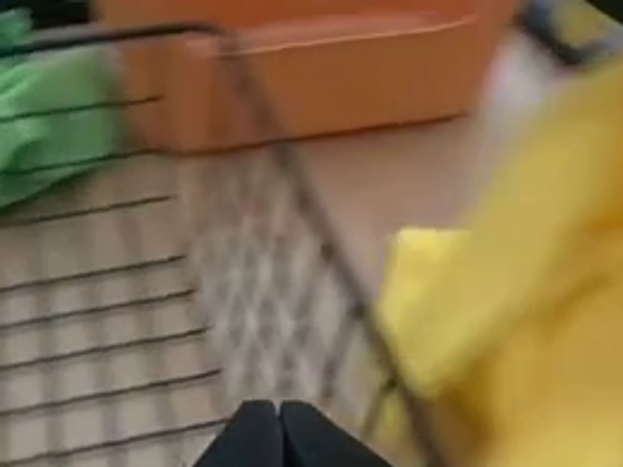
(1) please estimate depth for the surface at x=449, y=70
Use cm. Just the number.
Solution: 49.3
(2) please estimate depth for the surface at x=154, y=338
Use cm. Just the number.
Solution: 37.3
(3) please estimate depth for the surface at x=374, y=20
Use cm. Just the number.
Solution: 61.3
(4) please estimate depth for the surface at x=348, y=398
Use cm. Just the number.
Solution: 35.1
(5) please estimate depth for the surface at x=207, y=343
Use cm. Just the number.
Solution: 37.4
